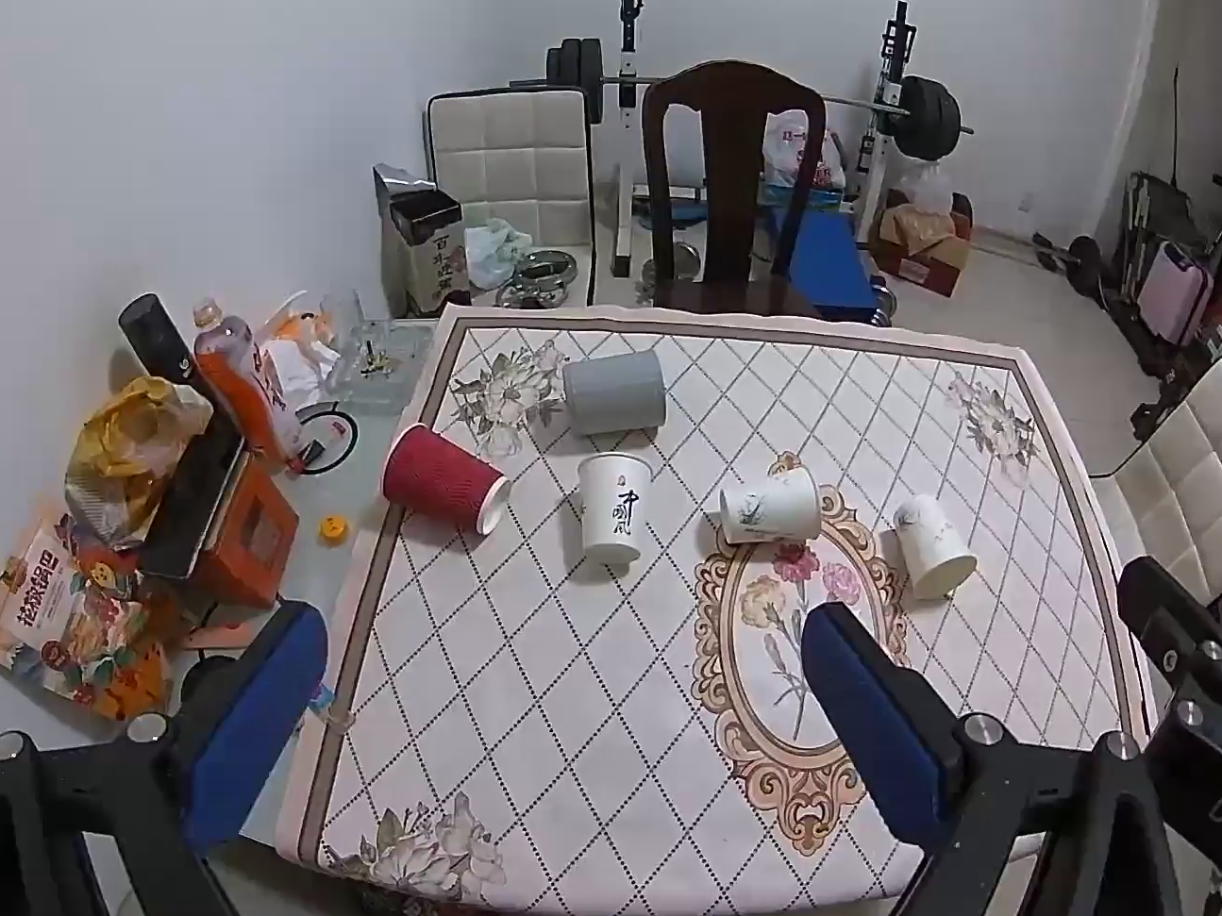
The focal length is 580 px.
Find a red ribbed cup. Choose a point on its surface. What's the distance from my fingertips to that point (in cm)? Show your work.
Where the fingertips would meet: pixel (558, 587), depth ≈ 13.1 cm
Red ribbed cup: pixel (438, 479), depth ≈ 54.1 cm
Forward = object depth − fingertip depth = 54.1 − 13.1 = 41.0 cm
Right of the fingertips ≈ -11.4 cm
Down from the fingertips ≈ 0.7 cm
Total distance = √(forward² + right² + down²) = √(41.0² + (-11.4)² + 0.7²) = 42.6 cm
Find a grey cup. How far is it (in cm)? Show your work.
Position in the image: (611, 394)
Edges: (565, 401), (664, 387)
Size in pixels = √((664 − 565)² + (401 − 387)²) = 100 px
Actual size ≈ 10.4 cm
Depth = focal length × actual size ÷ size in pixels = 580 × 10.4 ÷ 100 = 60.3 cm
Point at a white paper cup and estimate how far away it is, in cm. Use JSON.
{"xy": [778, 509], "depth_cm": 50.7}
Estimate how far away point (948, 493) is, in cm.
56.0
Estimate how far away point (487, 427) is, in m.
0.67
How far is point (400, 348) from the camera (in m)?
0.75
